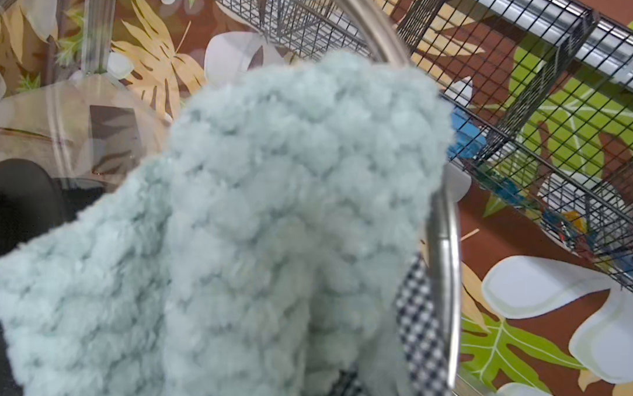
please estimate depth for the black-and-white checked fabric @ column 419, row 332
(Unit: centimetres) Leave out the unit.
8.3
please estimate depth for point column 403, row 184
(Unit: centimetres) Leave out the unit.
7.7
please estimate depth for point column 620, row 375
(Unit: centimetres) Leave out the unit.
57.3
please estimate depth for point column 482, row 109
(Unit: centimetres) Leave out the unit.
50.1
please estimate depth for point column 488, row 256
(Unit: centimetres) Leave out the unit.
57.4
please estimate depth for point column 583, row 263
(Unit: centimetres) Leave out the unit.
53.3
